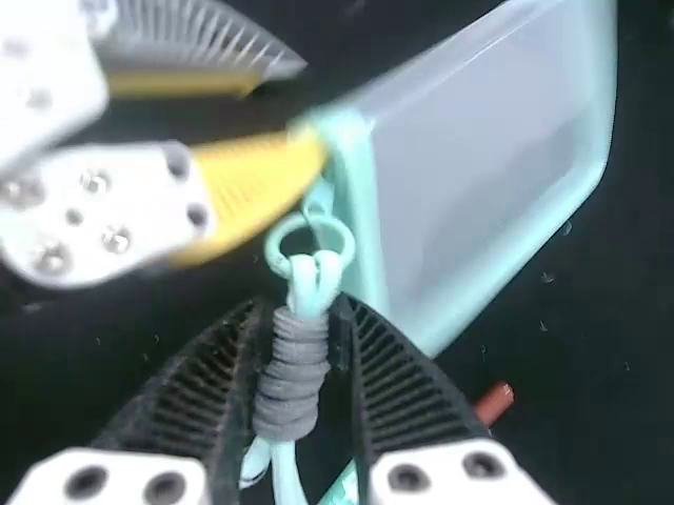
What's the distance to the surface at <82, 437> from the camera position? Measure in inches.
9.5 in
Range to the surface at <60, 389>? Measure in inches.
9.5 in
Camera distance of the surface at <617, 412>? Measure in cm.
30.8 cm
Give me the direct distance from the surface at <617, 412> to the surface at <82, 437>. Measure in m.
0.316 m
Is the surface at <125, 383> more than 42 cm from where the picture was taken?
no
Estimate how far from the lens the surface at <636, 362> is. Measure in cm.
31.3 cm
